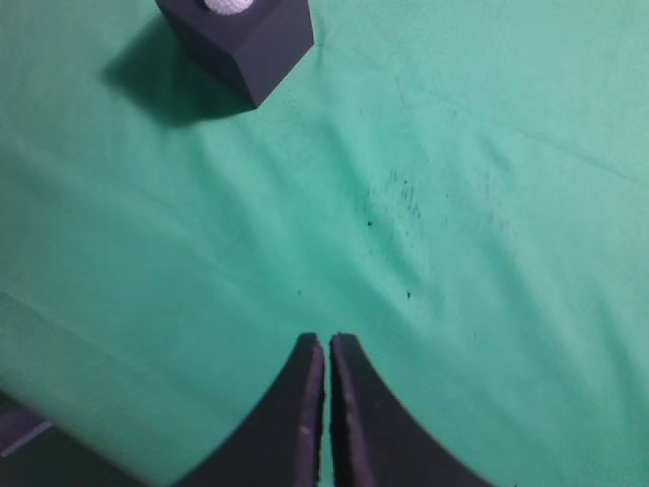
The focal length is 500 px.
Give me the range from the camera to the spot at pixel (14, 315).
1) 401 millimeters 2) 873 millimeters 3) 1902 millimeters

1) 401 millimeters

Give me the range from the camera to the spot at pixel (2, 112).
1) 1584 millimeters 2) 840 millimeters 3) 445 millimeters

3) 445 millimeters

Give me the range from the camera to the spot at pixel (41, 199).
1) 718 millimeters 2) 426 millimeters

2) 426 millimeters

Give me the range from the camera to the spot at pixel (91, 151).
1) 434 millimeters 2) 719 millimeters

1) 434 millimeters

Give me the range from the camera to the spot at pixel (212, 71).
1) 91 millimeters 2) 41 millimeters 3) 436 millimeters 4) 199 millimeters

3) 436 millimeters

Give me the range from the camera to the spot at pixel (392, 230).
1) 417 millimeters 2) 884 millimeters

1) 417 millimeters

